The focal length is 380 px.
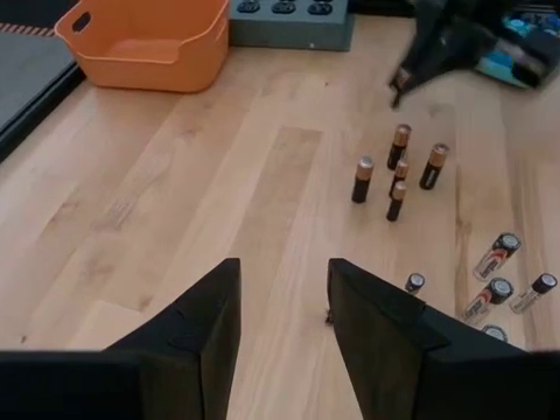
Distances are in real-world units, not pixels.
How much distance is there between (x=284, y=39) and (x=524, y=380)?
555 millimetres

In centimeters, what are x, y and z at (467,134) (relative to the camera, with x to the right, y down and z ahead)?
(20.0, -8.1, 41.9)

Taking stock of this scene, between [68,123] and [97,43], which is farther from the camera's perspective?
[97,43]

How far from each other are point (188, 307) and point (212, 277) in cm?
1.8

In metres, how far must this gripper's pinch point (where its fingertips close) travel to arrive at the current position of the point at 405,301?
0.039

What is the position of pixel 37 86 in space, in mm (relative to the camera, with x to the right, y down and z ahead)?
(-1370, -698, 2035)

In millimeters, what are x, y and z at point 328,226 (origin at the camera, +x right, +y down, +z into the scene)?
(43, 15, 349)

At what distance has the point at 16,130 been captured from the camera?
0.427 metres

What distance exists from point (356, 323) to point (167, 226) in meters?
0.293

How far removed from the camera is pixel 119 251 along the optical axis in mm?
336

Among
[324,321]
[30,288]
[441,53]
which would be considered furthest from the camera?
[441,53]

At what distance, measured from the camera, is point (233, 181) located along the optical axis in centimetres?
38.6

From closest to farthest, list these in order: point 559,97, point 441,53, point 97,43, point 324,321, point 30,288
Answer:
point 324,321 < point 30,288 < point 441,53 < point 559,97 < point 97,43

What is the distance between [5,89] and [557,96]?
252.9 centimetres

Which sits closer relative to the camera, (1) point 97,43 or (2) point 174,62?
(2) point 174,62

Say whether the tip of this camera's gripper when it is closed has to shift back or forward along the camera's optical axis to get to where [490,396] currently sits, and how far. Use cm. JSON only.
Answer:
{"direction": "back", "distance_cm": 6.3}

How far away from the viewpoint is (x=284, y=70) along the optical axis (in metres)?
0.508

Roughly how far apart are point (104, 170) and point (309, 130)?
23.2 centimetres

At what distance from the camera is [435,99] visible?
459mm

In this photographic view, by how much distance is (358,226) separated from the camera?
348 mm

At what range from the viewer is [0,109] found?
1926 millimetres

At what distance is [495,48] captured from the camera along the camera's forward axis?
0.349m

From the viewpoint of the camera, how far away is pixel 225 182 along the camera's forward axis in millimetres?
385

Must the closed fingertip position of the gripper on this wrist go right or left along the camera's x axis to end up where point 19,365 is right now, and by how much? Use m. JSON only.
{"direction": "left", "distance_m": 0.026}

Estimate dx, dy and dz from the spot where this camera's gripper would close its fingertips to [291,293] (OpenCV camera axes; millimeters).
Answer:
(6, 48, 198)

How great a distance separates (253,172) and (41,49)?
2612mm
